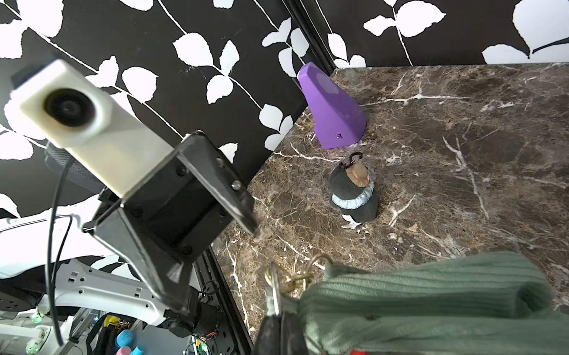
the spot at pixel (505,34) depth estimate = 444 millimeters.
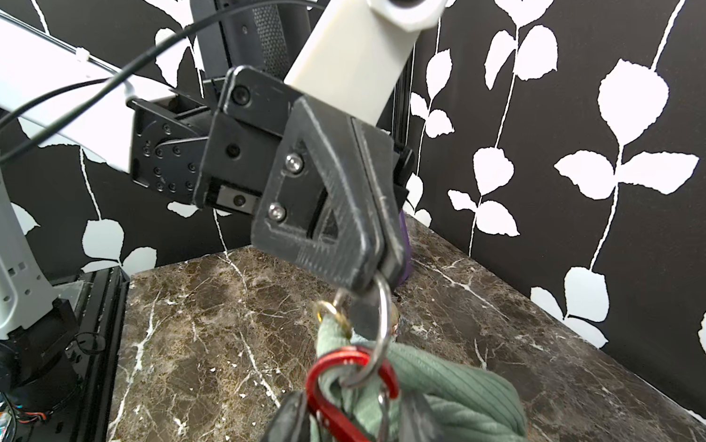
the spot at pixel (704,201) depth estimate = 392 millimeters.
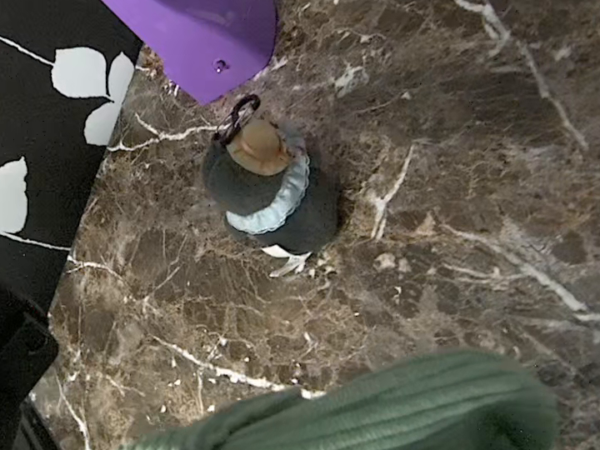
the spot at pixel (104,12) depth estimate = 774 millimeters.
